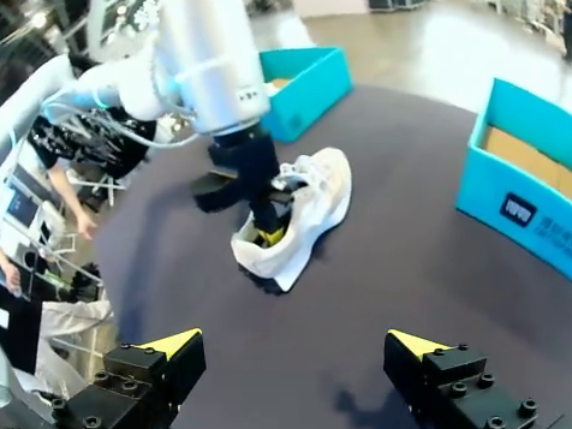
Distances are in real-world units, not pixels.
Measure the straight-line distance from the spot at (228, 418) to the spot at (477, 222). I'd say 20.9 inches.
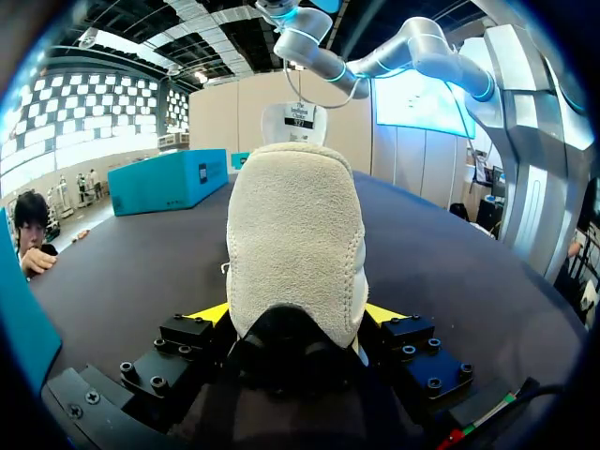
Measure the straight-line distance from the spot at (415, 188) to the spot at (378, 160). I'd say 27.6 inches.
